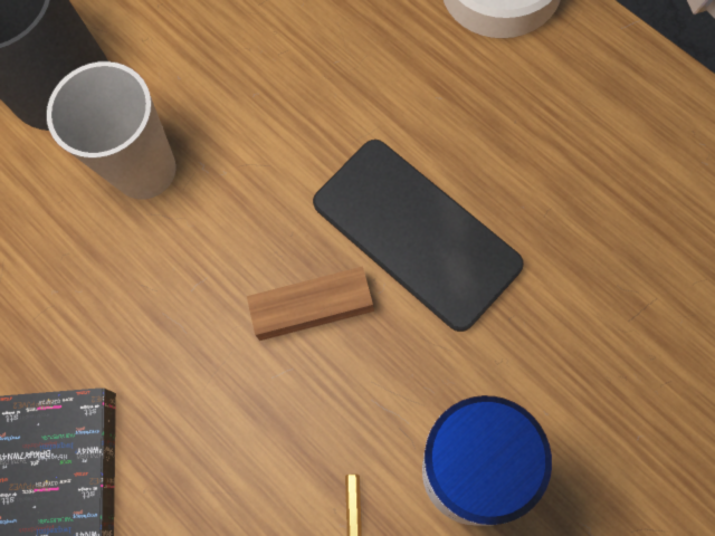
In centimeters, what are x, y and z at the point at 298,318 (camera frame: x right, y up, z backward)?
(-3.9, -3.4, -57.6)

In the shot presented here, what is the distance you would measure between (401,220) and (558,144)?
0.13 m

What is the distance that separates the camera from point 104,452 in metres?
0.56

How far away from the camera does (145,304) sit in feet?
1.99

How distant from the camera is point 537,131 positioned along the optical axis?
2.051 ft

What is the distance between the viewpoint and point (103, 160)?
0.54m

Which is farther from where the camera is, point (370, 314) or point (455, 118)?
point (455, 118)

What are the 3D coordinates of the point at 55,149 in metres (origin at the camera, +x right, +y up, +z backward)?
(-0.228, 0.090, -0.646)

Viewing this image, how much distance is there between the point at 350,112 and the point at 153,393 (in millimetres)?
248

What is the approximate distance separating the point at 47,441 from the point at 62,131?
202 mm

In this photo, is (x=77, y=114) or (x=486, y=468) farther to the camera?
(x=77, y=114)

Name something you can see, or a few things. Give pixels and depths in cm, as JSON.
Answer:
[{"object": "phone", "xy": [418, 235], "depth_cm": 59.9}, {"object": "cup", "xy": [106, 122], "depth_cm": 60.2}, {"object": "can", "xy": [486, 461], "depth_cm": 44.1}, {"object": "block", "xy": [310, 304], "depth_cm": 57.8}]

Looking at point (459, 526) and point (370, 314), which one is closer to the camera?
point (459, 526)

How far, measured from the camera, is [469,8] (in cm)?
62.3

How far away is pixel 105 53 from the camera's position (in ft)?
2.19

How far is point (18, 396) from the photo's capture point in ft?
1.86

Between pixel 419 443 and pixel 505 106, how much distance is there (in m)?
0.25

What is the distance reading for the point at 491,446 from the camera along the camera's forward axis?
0.44 m
